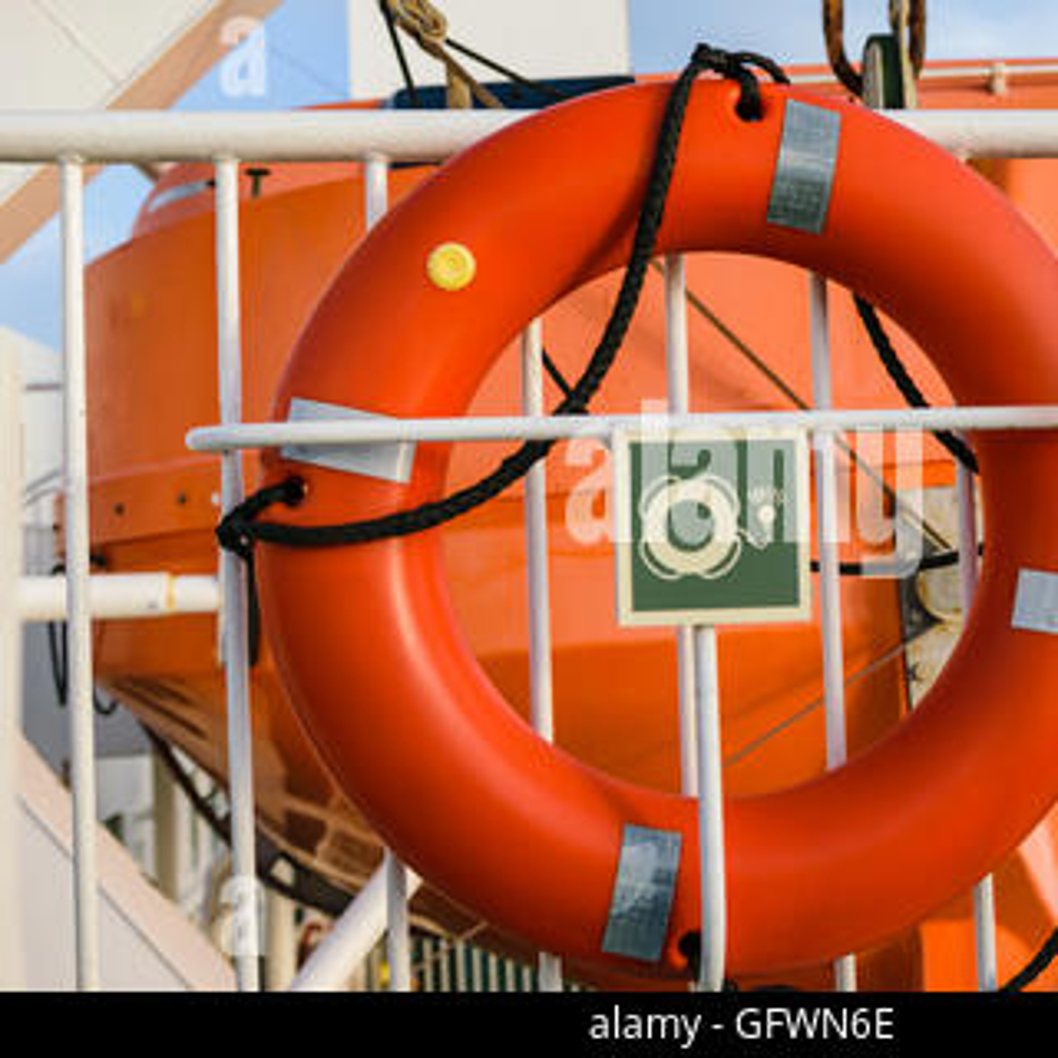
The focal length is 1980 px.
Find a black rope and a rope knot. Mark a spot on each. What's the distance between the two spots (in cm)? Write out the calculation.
Black rope: pixel (570, 401), depth ≈ 151.6 cm
Rope knot: pixel (738, 74), depth ≈ 156.5 cm
Difference across the image ≈ 29.2 cm
Depth difference = 156.5 − 151.6 = 4.9 cm
Total distance = √(difference across the image² + depth difference²) = √(29.2² + 4.9²) = 29.6 cm
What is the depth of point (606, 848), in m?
1.537
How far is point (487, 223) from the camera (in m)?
1.539
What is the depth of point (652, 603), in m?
1.463
